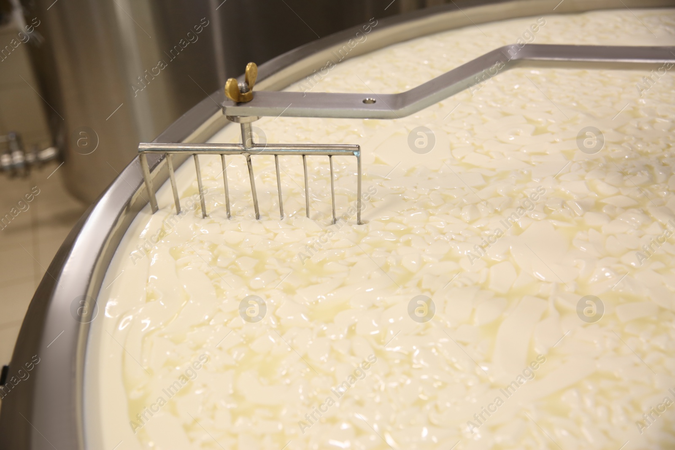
(1) distance camera the brass wing nut
Give it in metres. Number only.
Solution: 0.992
(2) i need the depth for the metal tine at (358, 187)
Give it in metres. Number only.
Solution: 1.046
(3) Please report the distance between the lens and the surface at (567, 303). Give it in metres. Number only.
Solution: 0.935
(4) Which sits in front relative to the camera, the surface at (349, 367) or the surface at (657, 190)?
Solution: surface at (349, 367)
